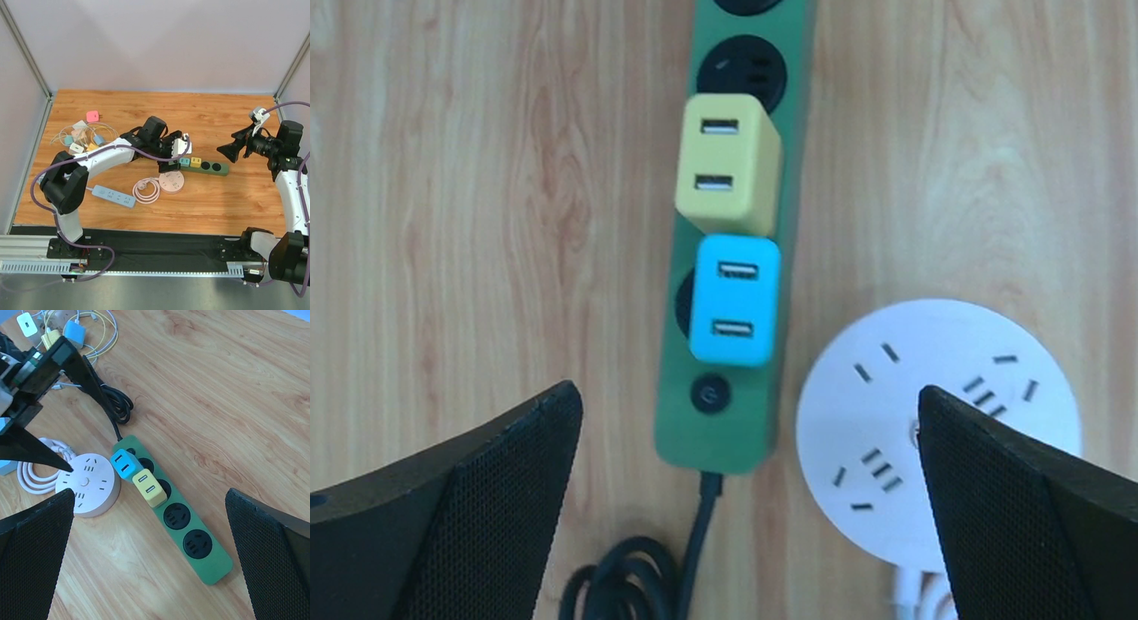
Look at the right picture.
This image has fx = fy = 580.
Give me the depth of the blue plug at (736, 300).
1. 17.7 cm
2. 8.7 cm
Answer: 1
If I'm looking through this camera, how far away is the spot at pixel (386, 481)?
1. 9.0 cm
2. 15.5 cm
Answer: 1
For this photo, is the spot at pixel (1040, 326) or the spot at pixel (354, 323) closer to the camera?
1. the spot at pixel (1040, 326)
2. the spot at pixel (354, 323)
Answer: 1
Depth reading at the spot at pixel (836, 327)?
1. 24.5 cm
2. 81.2 cm
3. 147.9 cm
4. 44.6 cm
Answer: 1
How much is the distance from the spot at pixel (616, 297) to the blue plug at (736, 300)?
1. 10.9 cm
2. 78.7 cm
3. 40.8 cm
4. 21.1 cm
Answer: 1
